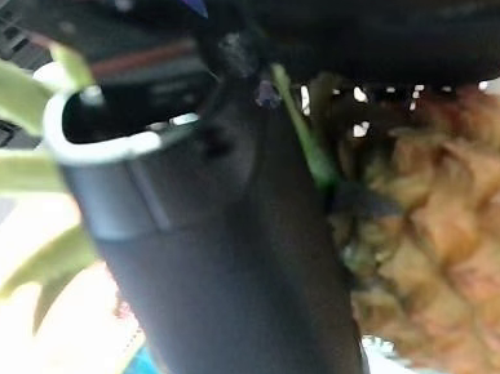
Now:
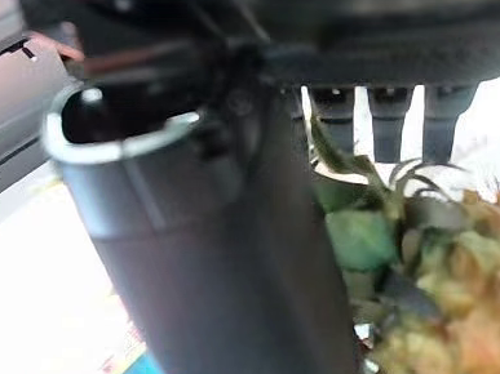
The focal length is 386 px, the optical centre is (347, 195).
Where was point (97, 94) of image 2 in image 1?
on the gripper
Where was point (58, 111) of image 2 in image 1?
on the gripper
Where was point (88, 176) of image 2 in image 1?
on the gripper
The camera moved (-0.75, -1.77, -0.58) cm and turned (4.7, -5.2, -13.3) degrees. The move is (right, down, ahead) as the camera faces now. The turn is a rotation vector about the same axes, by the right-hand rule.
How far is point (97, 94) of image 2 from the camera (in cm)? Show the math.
In image 1: it moves with the camera, so can't triangulate
Estimated depth ≈ 5.9 cm
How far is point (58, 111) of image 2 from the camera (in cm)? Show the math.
In image 1: it moves with the camera, so can't triangulate
Estimated depth ≈ 6.2 cm
